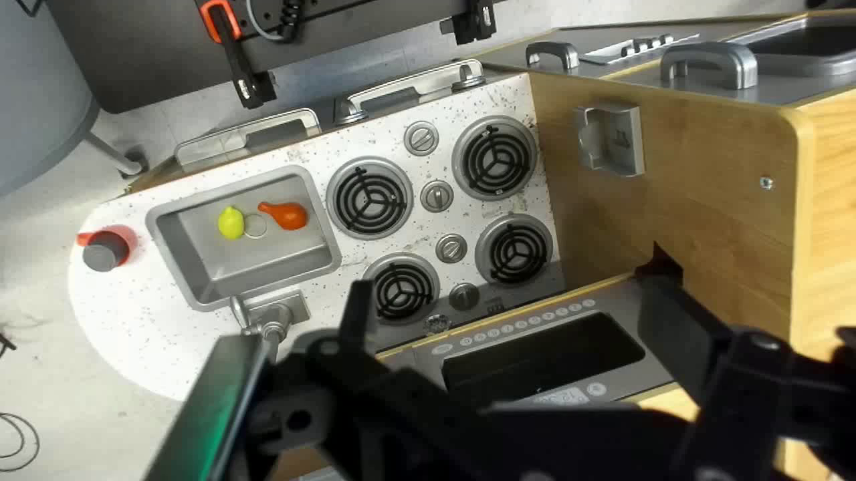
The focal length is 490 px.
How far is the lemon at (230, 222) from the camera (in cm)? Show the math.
Physical size ≈ 5.2 cm
Edge pixels: (229, 206), (231, 239)
Size in the image = sqrt((231 - 229)^2 + (239 - 206)^2) = 33 px
Distance = focal length * physical size / size in the image = 490 * 5.2 / 33 = 77.2 cm
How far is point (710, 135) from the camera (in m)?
0.390
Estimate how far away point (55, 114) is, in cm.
73.7
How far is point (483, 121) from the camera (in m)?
0.753
